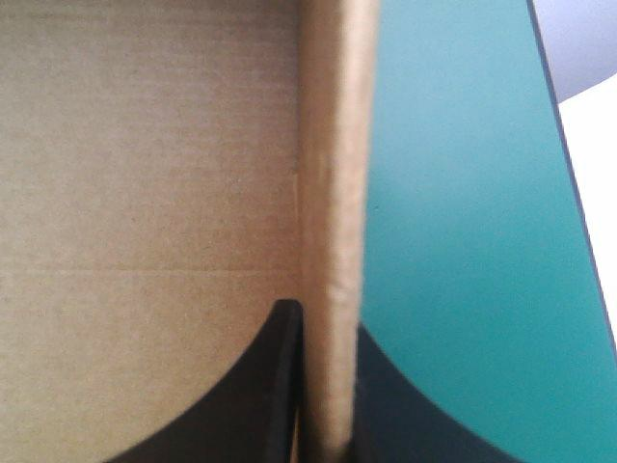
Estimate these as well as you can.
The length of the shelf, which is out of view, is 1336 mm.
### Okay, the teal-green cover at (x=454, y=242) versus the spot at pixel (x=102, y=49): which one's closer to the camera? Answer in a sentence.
Measured from the camera, the closer of the teal-green cover at (x=454, y=242) and the spot at pixel (x=102, y=49) is the spot at pixel (x=102, y=49).

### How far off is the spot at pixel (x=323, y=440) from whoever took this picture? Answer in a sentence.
The spot at pixel (x=323, y=440) is at a depth of 8.0 centimetres.

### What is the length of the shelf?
The shelf is 1336 mm long.

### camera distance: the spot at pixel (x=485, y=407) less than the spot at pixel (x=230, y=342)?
no

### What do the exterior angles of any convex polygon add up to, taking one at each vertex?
360 degrees

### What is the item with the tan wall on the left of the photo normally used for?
It is normally used for packing, storing or carrying things.

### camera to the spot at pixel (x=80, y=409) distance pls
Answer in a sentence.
The spot at pixel (x=80, y=409) has a depth from the camera of 16.3 centimetres.

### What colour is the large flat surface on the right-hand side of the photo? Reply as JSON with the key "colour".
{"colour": "teal"}

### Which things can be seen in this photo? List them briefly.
Cardboard box, flat teal surface, dark gripper fingers

